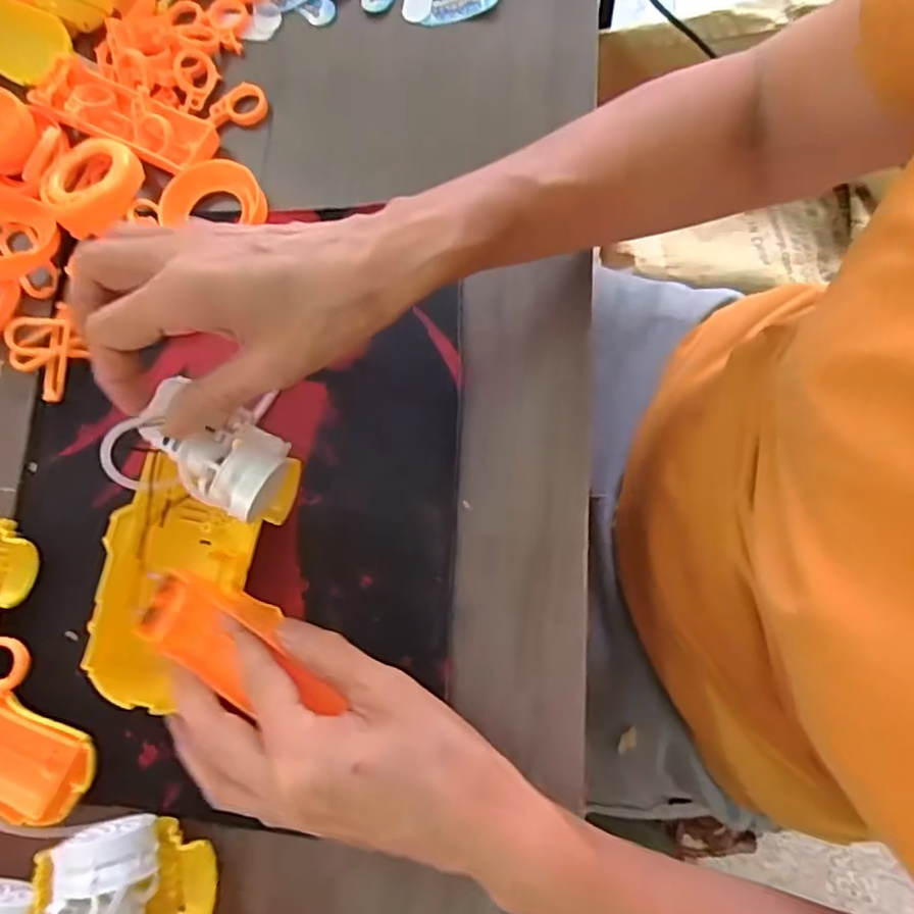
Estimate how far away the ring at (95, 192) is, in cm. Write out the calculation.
Opposite edges: (55, 219), (138, 158)
Real size ≈ 5.7 cm
Size in pixels = √((138 - 55)² + (219 - 158)²) = 103 px
Focal length ≈ 650 px
Distance = focal length · real size / size in pixels = 650 · 5.7 / 103 = 36.0 cm
